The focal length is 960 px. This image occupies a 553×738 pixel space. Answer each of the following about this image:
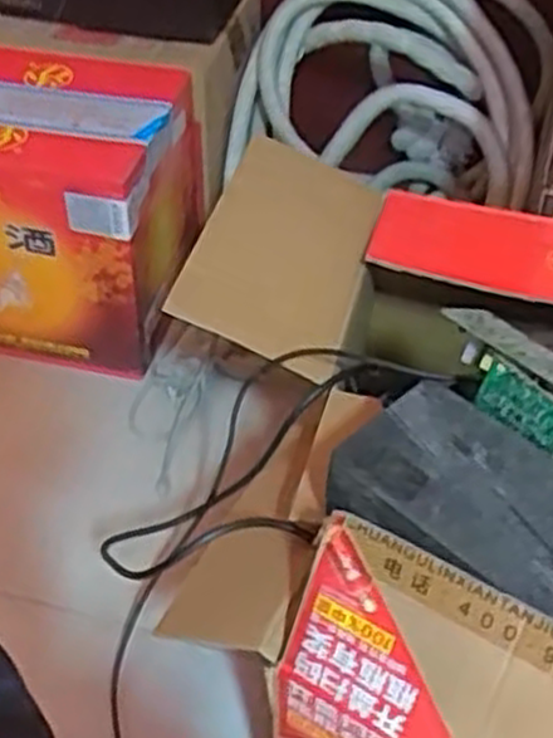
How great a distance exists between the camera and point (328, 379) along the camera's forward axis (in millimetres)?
791

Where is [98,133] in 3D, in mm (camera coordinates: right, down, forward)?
(-188, -248, 1000)

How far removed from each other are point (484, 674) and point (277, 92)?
0.858 metres

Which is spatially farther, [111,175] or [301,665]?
[111,175]

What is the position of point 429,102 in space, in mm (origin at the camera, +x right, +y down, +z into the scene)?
(190, -333, 1197)

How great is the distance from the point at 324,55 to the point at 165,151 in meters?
0.369

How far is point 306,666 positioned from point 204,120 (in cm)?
74.1

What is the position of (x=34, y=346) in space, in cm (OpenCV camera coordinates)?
(-29.4, -2.8, 115.3)

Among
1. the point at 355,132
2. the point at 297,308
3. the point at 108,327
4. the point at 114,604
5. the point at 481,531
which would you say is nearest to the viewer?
the point at 481,531

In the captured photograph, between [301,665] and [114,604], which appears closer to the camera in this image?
[301,665]

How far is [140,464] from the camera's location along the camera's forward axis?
3.512 feet

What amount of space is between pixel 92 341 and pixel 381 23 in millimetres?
507

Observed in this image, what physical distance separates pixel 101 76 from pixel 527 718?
80.8 cm

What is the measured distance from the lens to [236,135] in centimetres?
125.1

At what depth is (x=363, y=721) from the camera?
0.586m

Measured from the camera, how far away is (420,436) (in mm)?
626

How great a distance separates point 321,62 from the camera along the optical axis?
4.382 ft

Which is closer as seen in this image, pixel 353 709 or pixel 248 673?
pixel 353 709

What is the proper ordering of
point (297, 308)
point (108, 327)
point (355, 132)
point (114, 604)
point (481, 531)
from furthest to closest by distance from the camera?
point (355, 132) → point (108, 327) → point (114, 604) → point (297, 308) → point (481, 531)

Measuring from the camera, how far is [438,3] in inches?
46.15

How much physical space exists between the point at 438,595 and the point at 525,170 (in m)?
0.736

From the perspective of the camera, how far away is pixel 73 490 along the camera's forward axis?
102.7 cm

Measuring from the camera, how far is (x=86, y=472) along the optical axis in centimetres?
104.9
